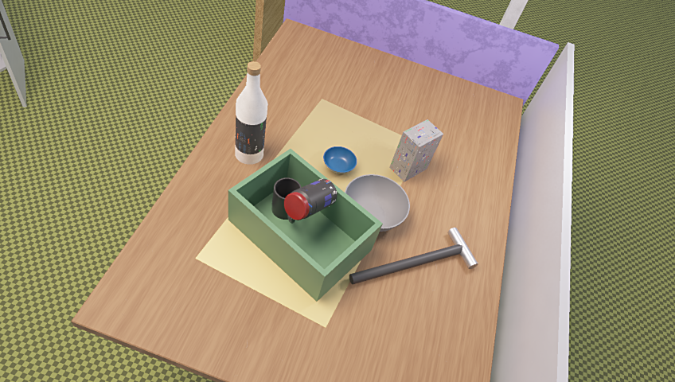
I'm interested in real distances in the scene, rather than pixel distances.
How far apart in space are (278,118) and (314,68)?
0.27 m

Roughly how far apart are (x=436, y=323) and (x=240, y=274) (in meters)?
0.46

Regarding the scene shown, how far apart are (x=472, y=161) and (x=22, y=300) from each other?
1.59m

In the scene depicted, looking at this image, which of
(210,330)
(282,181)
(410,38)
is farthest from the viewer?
(410,38)

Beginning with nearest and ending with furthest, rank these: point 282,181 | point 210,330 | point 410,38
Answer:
1. point 210,330
2. point 282,181
3. point 410,38

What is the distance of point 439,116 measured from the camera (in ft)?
5.33

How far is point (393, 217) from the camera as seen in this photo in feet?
4.36

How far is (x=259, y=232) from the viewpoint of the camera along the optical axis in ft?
3.83

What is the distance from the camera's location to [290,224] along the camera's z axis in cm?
127.4

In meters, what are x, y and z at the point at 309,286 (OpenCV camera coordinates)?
(-0.063, 0.212, 1.143)

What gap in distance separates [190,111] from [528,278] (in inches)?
71.54

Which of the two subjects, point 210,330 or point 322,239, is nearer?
point 210,330

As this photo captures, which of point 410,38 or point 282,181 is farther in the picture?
point 410,38

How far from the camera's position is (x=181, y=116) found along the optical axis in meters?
2.44

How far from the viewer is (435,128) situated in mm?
1365

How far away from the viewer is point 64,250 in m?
1.93

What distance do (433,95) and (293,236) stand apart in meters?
0.73

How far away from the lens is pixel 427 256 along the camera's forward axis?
49.51 inches

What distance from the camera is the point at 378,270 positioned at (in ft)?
3.97

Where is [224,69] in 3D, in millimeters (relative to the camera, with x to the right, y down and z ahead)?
(-592, -638, 2693)

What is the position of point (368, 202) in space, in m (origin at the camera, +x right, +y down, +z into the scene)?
(0.081, 0.031, 1.356)

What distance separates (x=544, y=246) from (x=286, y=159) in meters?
0.64
